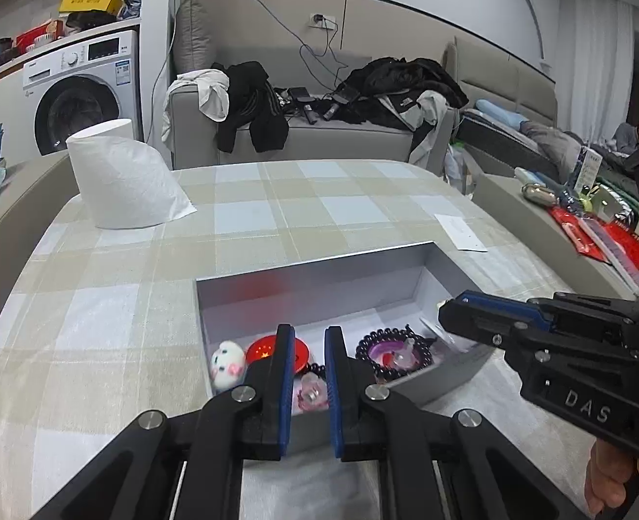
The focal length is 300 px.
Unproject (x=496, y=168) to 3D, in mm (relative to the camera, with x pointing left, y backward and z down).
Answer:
(-1139, -1621, -584)

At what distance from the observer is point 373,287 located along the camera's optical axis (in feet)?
0.738

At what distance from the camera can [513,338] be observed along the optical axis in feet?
0.350

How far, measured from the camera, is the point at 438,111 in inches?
47.75

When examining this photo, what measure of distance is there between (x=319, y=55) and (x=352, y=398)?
1820 millimetres

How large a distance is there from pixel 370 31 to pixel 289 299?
202.2cm

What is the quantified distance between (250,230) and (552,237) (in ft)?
1.358

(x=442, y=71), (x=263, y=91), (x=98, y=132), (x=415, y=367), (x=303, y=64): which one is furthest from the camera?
(x=303, y=64)

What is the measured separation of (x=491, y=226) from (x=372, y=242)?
22.0 cm

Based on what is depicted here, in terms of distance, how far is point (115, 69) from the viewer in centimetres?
83.2

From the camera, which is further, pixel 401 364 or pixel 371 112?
pixel 371 112

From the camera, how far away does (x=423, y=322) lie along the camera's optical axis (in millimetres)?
235

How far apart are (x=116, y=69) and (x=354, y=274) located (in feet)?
4.341

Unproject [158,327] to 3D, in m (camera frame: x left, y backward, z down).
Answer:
(0.125, -0.206, 0.052)

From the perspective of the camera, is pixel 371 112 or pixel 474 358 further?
pixel 371 112

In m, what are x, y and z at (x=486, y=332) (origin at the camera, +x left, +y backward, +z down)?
(-0.081, -0.126, 0.035)

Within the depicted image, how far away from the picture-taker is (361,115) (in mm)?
1283

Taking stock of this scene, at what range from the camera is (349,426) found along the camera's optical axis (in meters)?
0.071

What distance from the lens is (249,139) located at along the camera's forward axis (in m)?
1.074

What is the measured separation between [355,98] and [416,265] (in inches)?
50.48

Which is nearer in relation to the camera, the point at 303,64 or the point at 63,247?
the point at 63,247

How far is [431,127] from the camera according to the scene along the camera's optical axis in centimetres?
126.9

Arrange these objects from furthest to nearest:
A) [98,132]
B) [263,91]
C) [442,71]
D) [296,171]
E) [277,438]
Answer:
[442,71], [263,91], [296,171], [98,132], [277,438]
